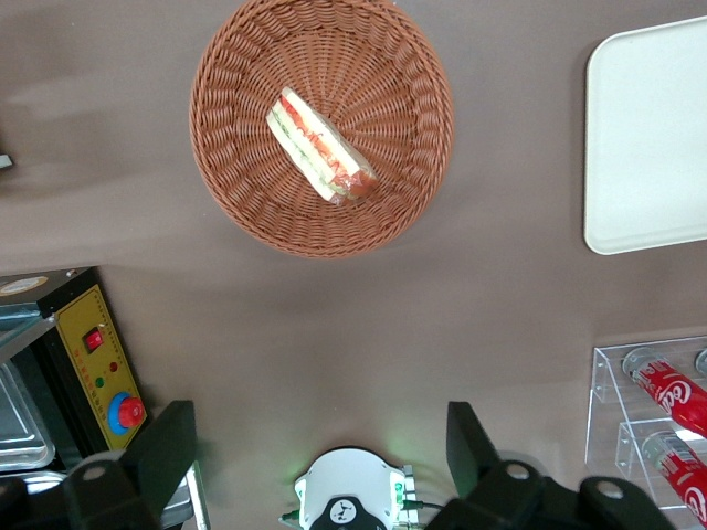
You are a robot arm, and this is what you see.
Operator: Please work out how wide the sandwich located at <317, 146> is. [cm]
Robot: It's about 5.4 cm across.
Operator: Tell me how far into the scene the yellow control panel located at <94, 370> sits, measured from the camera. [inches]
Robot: I'd estimate 22.1 in.
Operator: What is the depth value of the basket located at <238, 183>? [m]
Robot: 0.523 m, roughly.
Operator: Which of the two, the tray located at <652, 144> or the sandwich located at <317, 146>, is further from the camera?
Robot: The tray, it's more distant.
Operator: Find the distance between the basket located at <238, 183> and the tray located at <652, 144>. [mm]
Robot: Roughly 512 mm.
